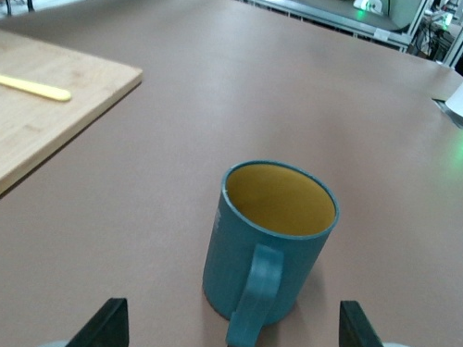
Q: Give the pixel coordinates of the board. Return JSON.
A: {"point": [24, 112]}
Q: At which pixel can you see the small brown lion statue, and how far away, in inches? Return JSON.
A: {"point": null, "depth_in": null}
